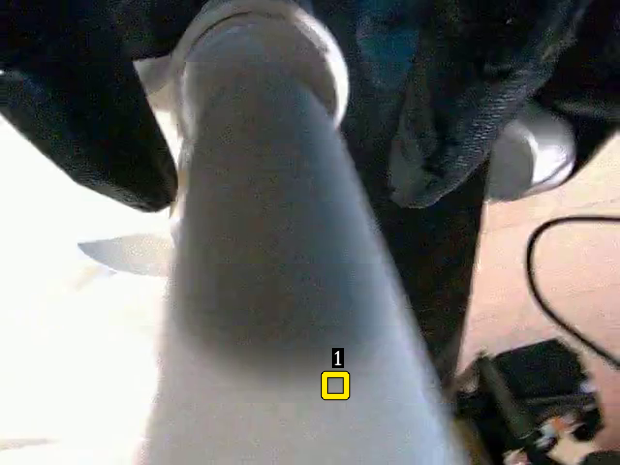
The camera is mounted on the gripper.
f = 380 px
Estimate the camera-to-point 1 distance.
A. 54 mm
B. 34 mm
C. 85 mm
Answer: A
